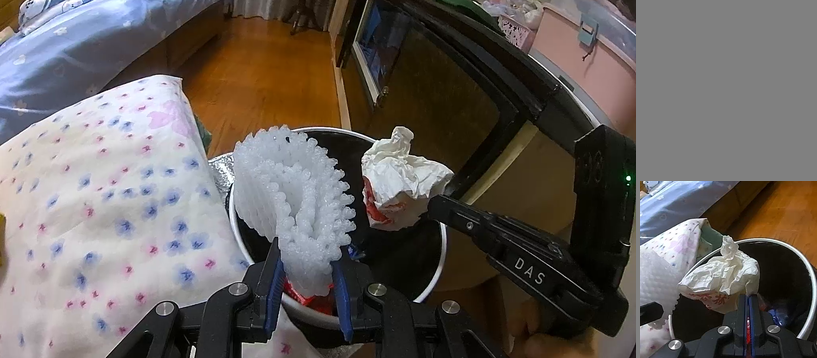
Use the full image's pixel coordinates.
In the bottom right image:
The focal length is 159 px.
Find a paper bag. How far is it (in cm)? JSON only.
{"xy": [721, 276], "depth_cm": 13.2}
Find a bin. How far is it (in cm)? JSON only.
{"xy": [812, 286], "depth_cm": 15.9}
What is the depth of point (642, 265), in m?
0.15
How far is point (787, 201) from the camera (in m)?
1.28
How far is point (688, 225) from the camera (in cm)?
37.1
